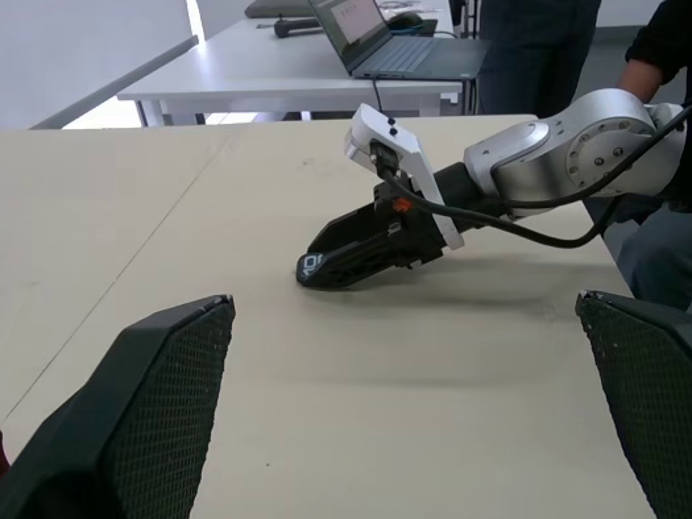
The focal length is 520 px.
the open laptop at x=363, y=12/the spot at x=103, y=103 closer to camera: The open laptop at x=363, y=12
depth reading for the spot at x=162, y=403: 70 mm
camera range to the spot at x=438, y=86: 861 mm
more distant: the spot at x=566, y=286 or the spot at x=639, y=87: The spot at x=639, y=87
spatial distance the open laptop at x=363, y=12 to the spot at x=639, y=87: 542 mm
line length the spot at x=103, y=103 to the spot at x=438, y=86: 770 mm
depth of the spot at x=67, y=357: 328 mm
